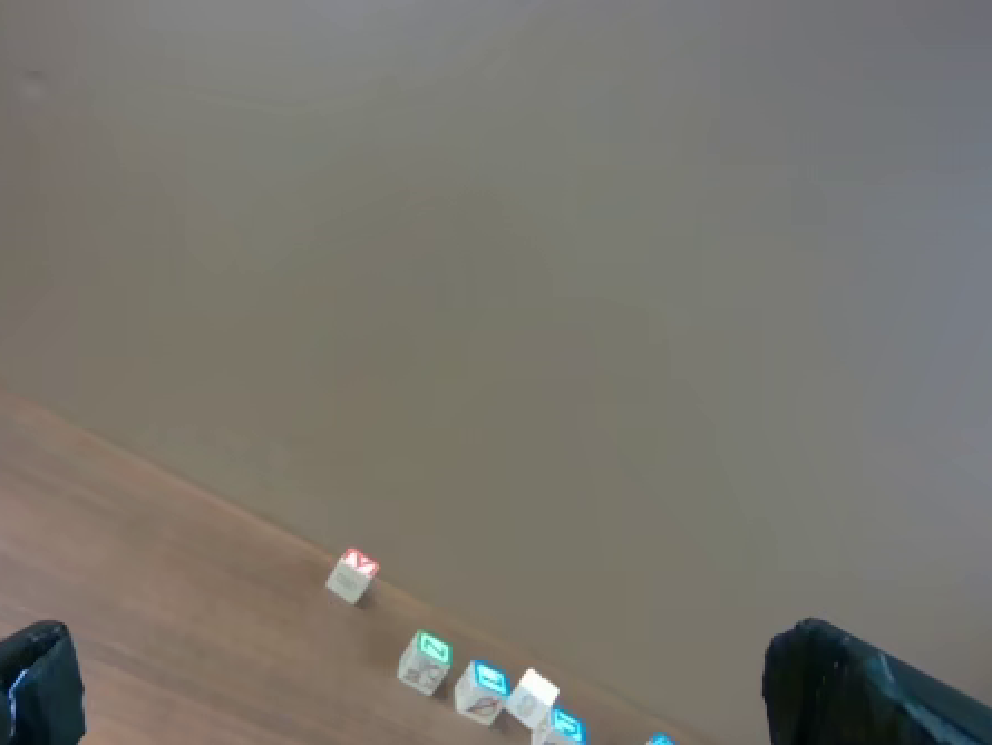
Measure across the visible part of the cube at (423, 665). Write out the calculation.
Real size ≈ 4.1 cm
Opposite edges: (411, 686), (440, 639)
Apparent size = √((440 - 411)² + (686 - 639)²) = 55 px
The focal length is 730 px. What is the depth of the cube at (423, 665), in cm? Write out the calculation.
Depth = focal length × real size / apparent size = 730 × 4.1 / 55 = 54.4 cm
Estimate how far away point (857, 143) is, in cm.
58.1
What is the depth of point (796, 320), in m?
0.618
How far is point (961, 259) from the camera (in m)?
0.606
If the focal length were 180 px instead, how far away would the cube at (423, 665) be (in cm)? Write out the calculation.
Depth = focal length × real size / apparent size = 180 × 4.1 / 55 = 13.4 cm
